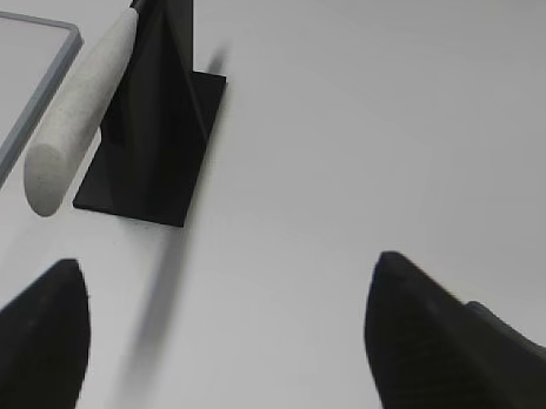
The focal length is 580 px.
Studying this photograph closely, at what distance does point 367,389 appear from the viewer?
34.2 centimetres

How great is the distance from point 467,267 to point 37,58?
0.369 metres

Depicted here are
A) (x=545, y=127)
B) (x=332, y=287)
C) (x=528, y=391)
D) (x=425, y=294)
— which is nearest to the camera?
(x=528, y=391)

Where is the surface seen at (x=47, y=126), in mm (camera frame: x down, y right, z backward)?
(-33, -96, -240)

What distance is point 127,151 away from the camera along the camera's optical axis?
335 mm

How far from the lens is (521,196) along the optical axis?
17.43 inches

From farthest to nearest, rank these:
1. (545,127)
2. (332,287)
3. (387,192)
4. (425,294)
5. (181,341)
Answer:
(545,127), (387,192), (332,287), (181,341), (425,294)

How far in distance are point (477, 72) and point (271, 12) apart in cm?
19.5

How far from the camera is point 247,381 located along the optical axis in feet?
1.103

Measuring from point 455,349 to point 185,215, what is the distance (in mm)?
321

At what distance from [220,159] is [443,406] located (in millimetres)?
355

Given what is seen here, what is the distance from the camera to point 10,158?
0.406m

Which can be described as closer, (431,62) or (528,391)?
(528,391)

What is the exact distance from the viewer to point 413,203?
42.8cm

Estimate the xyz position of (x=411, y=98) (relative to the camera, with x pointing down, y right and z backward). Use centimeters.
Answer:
(-9.1, 11.7, -49.6)

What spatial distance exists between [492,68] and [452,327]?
19.29 inches

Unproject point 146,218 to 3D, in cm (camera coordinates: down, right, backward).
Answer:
(0.9, -8.7, -39.1)

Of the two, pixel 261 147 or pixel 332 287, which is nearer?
pixel 332 287

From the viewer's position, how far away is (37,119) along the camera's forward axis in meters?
0.432

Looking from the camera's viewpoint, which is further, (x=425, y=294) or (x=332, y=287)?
(x=332, y=287)

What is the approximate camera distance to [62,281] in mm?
103

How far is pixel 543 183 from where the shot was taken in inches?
17.84

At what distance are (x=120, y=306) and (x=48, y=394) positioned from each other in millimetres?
266
